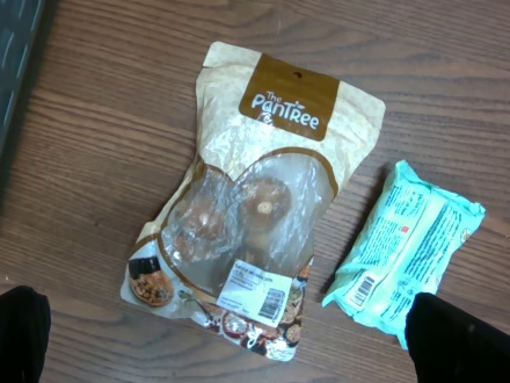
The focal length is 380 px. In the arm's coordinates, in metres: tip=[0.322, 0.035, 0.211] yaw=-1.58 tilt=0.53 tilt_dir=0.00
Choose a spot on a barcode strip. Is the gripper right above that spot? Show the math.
Barcode strip: at (270, 310)
Where the gripper would land: (223, 240)
Gap right in the image: about 0.034 m
Gap up in the image: about -0.051 m
Image right, in the arm's axes = (cos(yaw), sin(yaw)) = (cos(-1.58), sin(-1.58)) = (-0.009, -1.000)
Image up, in the arm's axes = (-sin(yaw), cos(yaw)) = (1.000, -0.009)
Move = gap right * image right + gap up * image up = 0.034 * (-0.009, -1.000) + (-0.051) * (1.000, -0.009) = (-0.051, -0.034) m
New position = tip + move = (0.322, 0.035) + (-0.051, -0.034) = (0.271, 0.001) m
Distance to move = sqrt((-0.051)^2 + (-0.034)^2) = 0.061 m
Lined up (within 0.02 m)? 0.061 >= 0.02, so no
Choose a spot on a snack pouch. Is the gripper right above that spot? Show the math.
Snack pouch: at (218, 269)
Where the gripper would land: (223, 240)
Gap right in the image: about -0.004 m
Gap up in the image: about -0.021 m
Image right, in the arm's axes = (cos(yaw), sin(yaw)) = (cos(-1.58), sin(-1.58)) = (-0.009, -1.000)
Image up, in the arm's axes = (-sin(yaw), cos(yaw)) = (1.000, -0.009)
Move = gap right * image right + gap up * image up = -0.004 * (-0.009, -1.000) + (-0.021) * (1.000, -0.009) = (-0.021, 0.004) m
New position = tip + move = (0.322, 0.035) + (-0.021, 0.004) = (0.301, 0.039) m
Distance to move = sqrt((-0.021)^2 + 0.004^2) = 0.021 m
Lined up (within 0.02 m)? 0.021 >= 0.02, so no
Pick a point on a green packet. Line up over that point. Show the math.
Green packet: at (424, 219)
Where the gripper would land: (223, 240)
Gap right in the image: about 0.152 m
Gap up in the image: about 0.017 m
Image right, in the arm's axes = (cos(yaw), sin(yaw)) = (cos(-1.58), sin(-1.58)) = (-0.009, -1.000)
Image up, in the arm's axes = (-sin(yaw), cos(yaw)) = (1.000, -0.009)
Move = gap right * image right + gap up * image up = 0.152 * (-0.009, -1.000) + 0.017 * (1.000, -0.009) = (0.016, -0.152) m
New position = tip + move = (0.322, 0.035) + (0.016, -0.152) = (0.338, -0.117) m
Distance to move = sqrt(0.016^2 + (-0.152)^2) = 0.153 m
Lined up before moving (within 0.02 m)? 0.153 >= 0.02, so no
